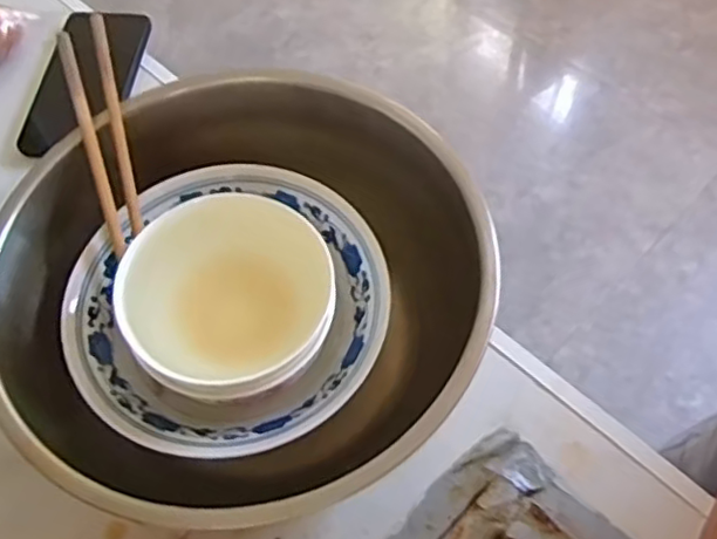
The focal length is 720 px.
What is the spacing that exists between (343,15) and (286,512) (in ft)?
4.934

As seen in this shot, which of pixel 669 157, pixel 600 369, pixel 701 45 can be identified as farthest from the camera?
pixel 701 45

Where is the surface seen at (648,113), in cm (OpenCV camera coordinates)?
(61.5, -33.2, 153.7)

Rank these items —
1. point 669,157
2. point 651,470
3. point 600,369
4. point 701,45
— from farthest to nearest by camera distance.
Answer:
point 701,45 → point 669,157 → point 600,369 → point 651,470

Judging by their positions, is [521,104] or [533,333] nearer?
[533,333]

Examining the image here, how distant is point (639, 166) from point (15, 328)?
1.295 meters

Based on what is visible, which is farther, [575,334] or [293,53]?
[293,53]

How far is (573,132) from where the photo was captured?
1.513m

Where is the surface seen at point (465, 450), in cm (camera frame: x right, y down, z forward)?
(6.8, 11.4, 45.8)

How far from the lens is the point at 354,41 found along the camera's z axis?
5.405ft

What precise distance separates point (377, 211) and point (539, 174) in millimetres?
1010

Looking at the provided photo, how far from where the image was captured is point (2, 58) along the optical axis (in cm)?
61.8

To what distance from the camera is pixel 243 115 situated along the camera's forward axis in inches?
19.60

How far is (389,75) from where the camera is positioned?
1.610 meters

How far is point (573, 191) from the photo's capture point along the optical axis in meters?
1.429

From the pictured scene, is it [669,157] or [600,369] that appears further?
[669,157]

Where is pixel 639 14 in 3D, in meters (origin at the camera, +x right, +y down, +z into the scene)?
(0.637, -0.579, 1.646)

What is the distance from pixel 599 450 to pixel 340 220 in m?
0.220

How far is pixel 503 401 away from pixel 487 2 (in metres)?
1.467

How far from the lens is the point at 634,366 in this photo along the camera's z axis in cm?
125.8

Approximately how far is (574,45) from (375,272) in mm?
1373

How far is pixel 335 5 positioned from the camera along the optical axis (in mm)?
1685

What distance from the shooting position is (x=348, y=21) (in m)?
1.667
